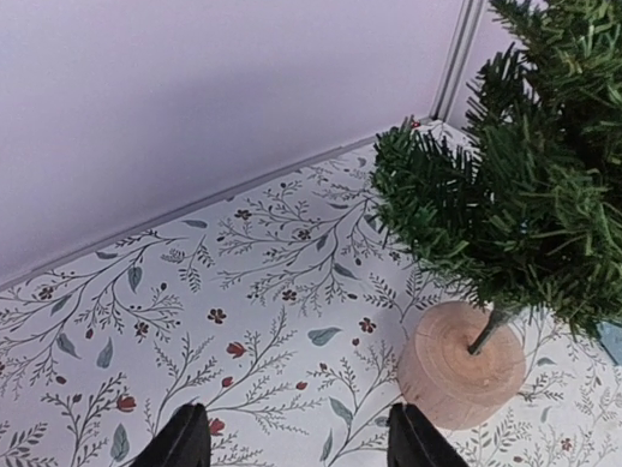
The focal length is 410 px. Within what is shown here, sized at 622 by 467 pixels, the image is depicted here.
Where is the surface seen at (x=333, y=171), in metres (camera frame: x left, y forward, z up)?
(-0.031, 0.572, 0.088)

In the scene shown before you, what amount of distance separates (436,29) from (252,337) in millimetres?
616

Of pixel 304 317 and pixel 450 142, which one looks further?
pixel 450 142

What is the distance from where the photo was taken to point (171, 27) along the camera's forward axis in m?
0.34

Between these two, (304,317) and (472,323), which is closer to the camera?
(472,323)

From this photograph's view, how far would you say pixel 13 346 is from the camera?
29.3cm

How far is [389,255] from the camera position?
1.517 ft

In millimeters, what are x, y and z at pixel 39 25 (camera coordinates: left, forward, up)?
(221, 252, 168)

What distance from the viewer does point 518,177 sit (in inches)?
6.39

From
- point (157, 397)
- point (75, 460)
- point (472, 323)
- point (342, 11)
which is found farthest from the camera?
point (342, 11)

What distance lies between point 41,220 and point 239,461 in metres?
0.30

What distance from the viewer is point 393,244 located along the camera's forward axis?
476 millimetres

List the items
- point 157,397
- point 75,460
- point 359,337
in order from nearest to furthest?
1. point 75,460
2. point 157,397
3. point 359,337

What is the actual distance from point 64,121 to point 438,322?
38.3cm

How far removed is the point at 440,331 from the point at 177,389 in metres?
0.22

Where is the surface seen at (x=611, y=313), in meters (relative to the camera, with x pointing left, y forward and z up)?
(-0.131, 0.144, -0.036)

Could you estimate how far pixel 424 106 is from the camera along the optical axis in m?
0.78

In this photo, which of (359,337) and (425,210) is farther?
(359,337)

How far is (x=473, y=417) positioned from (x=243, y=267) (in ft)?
0.86

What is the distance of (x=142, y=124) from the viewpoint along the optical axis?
38.6cm

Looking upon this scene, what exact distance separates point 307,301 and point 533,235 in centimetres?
25.7

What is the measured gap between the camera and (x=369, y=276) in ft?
1.42

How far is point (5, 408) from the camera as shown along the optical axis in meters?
0.25
